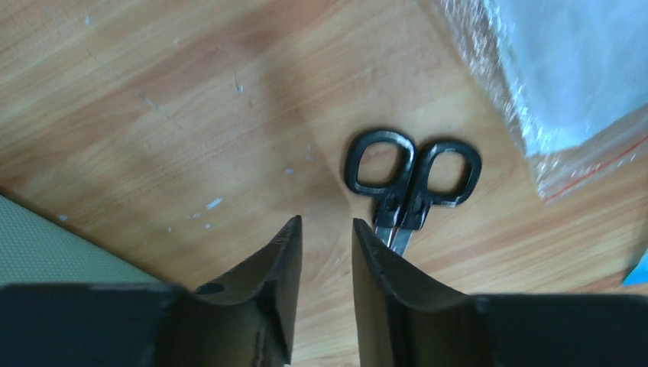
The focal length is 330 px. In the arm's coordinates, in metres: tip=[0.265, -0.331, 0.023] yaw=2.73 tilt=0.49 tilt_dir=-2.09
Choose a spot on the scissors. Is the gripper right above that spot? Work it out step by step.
Scissors: at (406, 200)
Going straight down, the gripper lands at: (325, 214)
Offset right in the picture ≈ 0.037 m
Offset up in the picture ≈ 0.008 m
Picture right, in the arm's axes = (cos(yaw), sin(yaw)) = (cos(2.73), sin(2.73)) = (-0.916, 0.400)
Picture up, in the arm's axes = (-sin(yaw), cos(yaw)) = (-0.400, -0.916)
Move = offset right · picture right + offset up · picture up = 0.037 · (-0.916, 0.400) + 0.008 · (-0.400, -0.916) = (-0.037, 0.007) m
New position = tip + move = (0.265, -0.331) + (-0.037, 0.007) = (0.228, -0.324) m
Length of the move = √((-0.037)² + 0.007²) = 0.038 m
Lined up (within 0.02 m)? 0.038 ≥ 0.02, so no
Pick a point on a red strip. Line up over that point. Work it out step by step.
Red strip: at (586, 176)
Going straight down, the gripper lands at: (325, 214)
Offset right in the picture ≈ 0.123 m
Offset up in the picture ≈ 0.020 m
Picture right, in the arm's axes = (cos(yaw), sin(yaw)) = (cos(2.73), sin(2.73)) = (-0.916, 0.400)
Picture up, in the arm's axes = (-sin(yaw), cos(yaw)) = (-0.400, -0.916)
Move = offset right · picture right + offset up · picture up = 0.123 · (-0.916, 0.400) + 0.020 · (-0.400, -0.916) = (-0.121, 0.031) m
New position = tip + move = (0.265, -0.331) + (-0.121, 0.031) = (0.144, -0.300) m
Length of the move = √((-0.121)² + 0.031²) = 0.125 m
Lined up to begin with (within 0.02 m)? 0.125 ≥ 0.02, so no
